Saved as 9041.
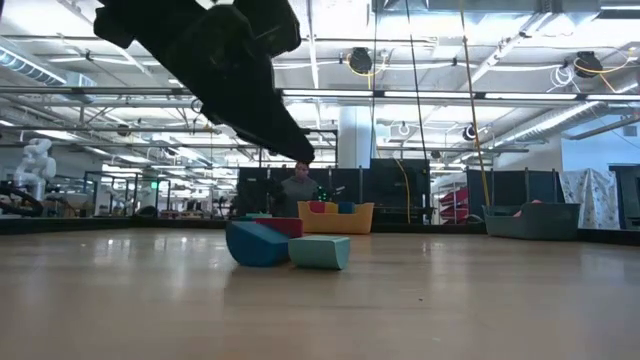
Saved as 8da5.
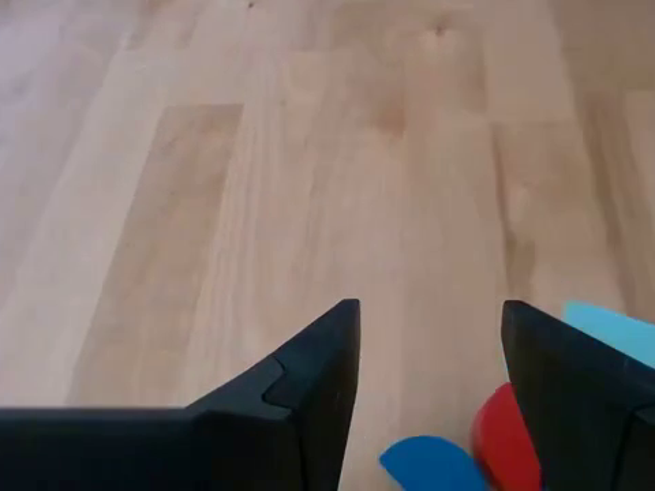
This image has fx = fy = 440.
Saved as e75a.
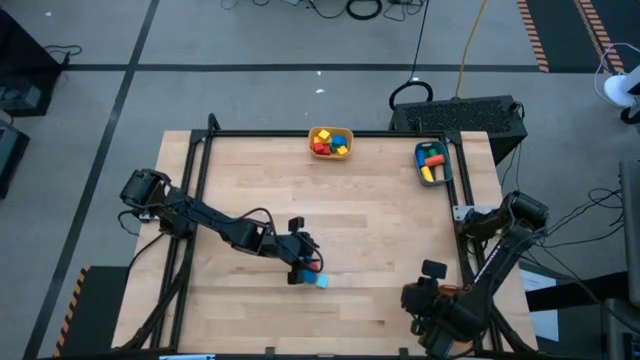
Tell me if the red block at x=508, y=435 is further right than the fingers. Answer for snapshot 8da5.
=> yes
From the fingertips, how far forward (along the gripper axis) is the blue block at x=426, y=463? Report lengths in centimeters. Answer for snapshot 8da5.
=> 1
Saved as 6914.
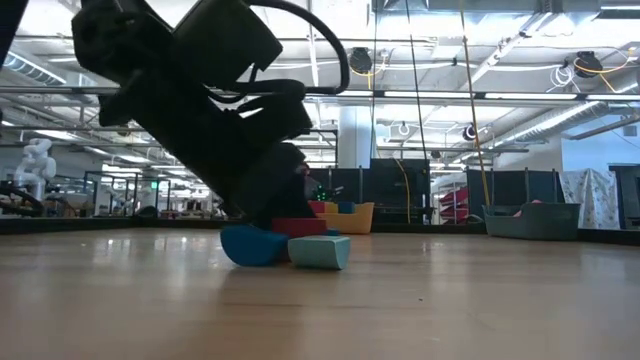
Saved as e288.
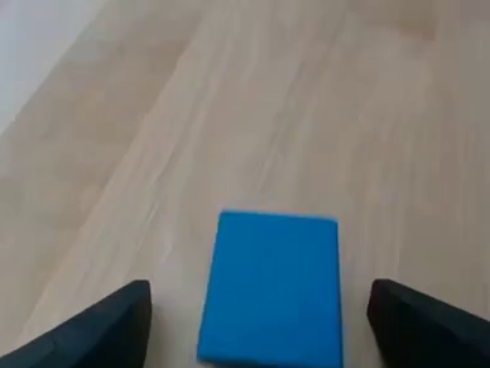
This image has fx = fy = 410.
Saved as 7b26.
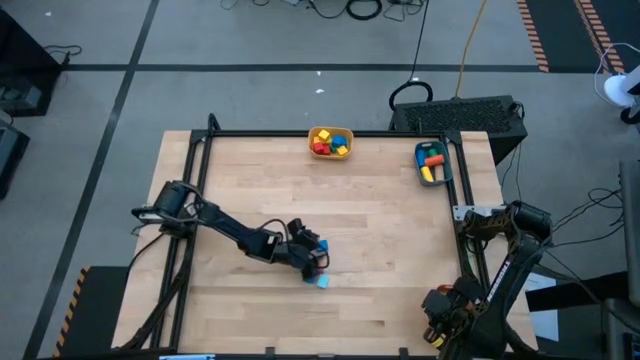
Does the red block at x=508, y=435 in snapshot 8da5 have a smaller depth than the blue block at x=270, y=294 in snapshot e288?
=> no
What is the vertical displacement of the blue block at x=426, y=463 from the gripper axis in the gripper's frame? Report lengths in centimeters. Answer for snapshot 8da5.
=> 5 down
